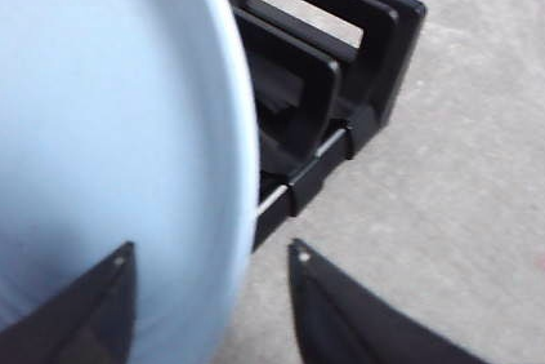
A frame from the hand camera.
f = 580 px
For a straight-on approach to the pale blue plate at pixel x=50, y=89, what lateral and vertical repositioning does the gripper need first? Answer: 0.051 meters left, 0.023 meters up
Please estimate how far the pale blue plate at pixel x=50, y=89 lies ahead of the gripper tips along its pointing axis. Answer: roughly 0.063 meters
